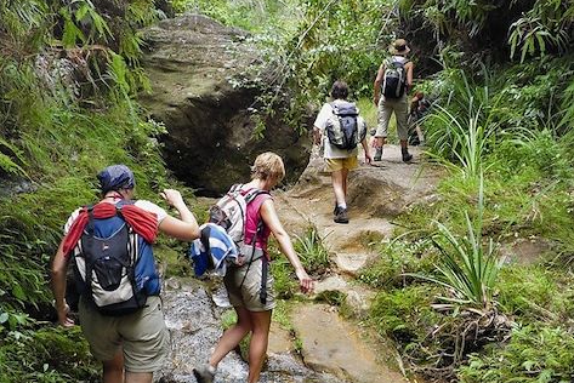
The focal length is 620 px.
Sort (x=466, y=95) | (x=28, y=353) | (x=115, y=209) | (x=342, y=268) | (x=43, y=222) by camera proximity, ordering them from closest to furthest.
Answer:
(x=115, y=209), (x=28, y=353), (x=43, y=222), (x=342, y=268), (x=466, y=95)

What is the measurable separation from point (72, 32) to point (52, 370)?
227 centimetres

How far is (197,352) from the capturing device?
17.5ft

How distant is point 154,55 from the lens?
10.4m

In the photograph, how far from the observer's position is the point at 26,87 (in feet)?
17.4

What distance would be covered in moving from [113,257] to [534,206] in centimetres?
456

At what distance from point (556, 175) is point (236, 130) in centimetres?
507

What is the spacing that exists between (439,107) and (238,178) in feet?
11.1

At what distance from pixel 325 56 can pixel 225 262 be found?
560 centimetres

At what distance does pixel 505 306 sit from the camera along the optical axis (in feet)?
16.8

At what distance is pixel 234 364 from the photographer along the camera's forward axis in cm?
521

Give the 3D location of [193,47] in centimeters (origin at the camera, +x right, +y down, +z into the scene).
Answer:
(-157, -241, 1062)

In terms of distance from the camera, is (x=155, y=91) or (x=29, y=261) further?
(x=155, y=91)

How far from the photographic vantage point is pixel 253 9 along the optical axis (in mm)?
23832

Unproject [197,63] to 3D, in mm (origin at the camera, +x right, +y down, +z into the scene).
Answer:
(-1468, -2094, 10337)

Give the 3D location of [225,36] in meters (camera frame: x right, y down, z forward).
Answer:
(-1.08, -2.71, 11.05)

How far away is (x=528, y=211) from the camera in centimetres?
636

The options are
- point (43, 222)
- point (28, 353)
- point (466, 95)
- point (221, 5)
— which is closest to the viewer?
point (28, 353)

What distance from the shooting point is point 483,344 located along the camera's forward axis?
503cm

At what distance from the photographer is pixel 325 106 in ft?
26.6

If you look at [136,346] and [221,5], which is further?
[221,5]

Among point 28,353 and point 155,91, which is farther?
point 155,91

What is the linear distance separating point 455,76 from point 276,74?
281 cm
